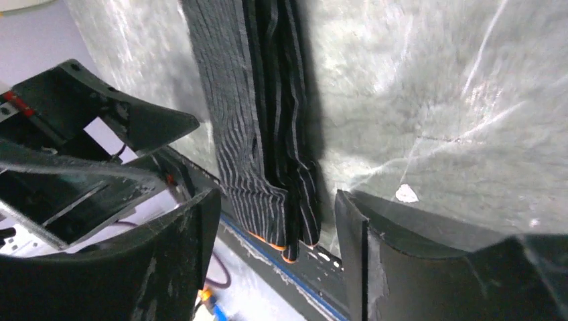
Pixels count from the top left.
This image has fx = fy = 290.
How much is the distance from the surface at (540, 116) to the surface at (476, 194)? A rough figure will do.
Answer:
3 cm
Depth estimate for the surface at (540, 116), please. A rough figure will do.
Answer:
8 cm
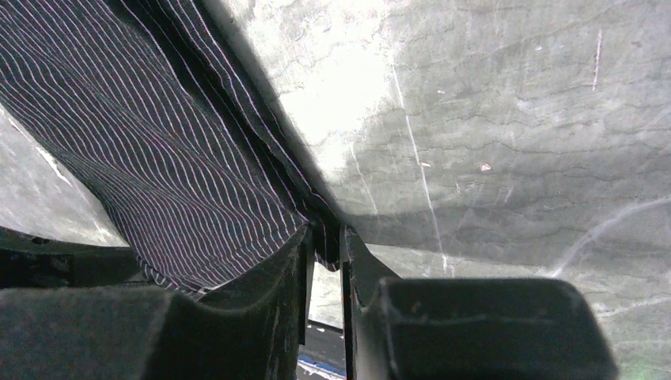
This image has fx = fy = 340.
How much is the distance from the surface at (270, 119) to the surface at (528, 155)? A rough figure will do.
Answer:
8 cm
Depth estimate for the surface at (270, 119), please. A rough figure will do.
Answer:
12 cm
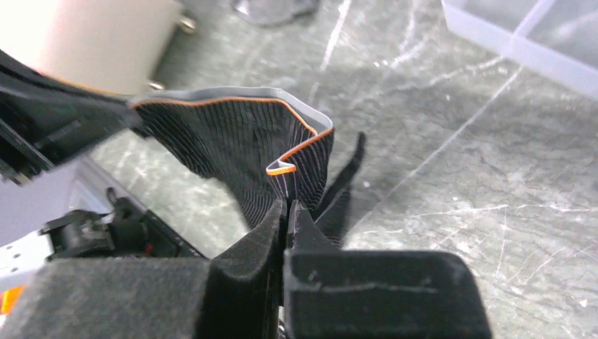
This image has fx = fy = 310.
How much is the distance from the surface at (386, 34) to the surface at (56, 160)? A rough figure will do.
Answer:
36 cm
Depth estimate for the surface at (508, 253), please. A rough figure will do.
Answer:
30 cm
